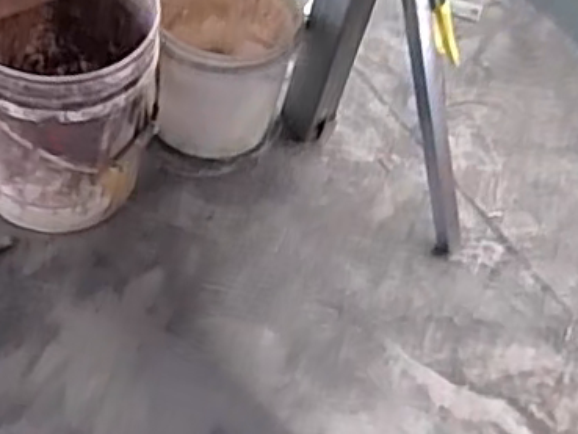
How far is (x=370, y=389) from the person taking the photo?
1.420 metres

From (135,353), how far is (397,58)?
824mm

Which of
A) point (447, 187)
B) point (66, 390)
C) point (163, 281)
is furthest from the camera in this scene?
point (447, 187)

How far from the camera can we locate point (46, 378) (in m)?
1.341

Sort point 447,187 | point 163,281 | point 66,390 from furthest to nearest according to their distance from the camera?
point 447,187 → point 163,281 → point 66,390

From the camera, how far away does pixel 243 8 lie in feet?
5.318

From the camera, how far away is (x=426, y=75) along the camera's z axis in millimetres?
1511

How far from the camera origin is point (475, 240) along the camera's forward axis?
1.615 metres

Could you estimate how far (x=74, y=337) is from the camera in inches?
54.44

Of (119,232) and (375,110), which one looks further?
(375,110)

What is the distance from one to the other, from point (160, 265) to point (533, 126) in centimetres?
78.0

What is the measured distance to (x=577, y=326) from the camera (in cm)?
153.2

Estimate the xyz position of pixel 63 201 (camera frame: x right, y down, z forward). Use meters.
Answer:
(-0.355, -0.024, 1.425)

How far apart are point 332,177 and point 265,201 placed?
13.3 centimetres

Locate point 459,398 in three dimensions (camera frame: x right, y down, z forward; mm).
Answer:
(256, 274, 1430)

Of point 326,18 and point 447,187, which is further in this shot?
point 447,187

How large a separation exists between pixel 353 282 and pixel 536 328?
0.301 meters

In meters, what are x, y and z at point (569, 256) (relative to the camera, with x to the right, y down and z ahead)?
(0.472, 0.066, 1.615)

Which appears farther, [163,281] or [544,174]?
[544,174]

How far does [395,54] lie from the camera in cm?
185.8

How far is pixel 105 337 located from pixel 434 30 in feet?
2.301

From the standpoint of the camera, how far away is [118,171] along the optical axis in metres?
1.393

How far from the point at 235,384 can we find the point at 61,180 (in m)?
0.405
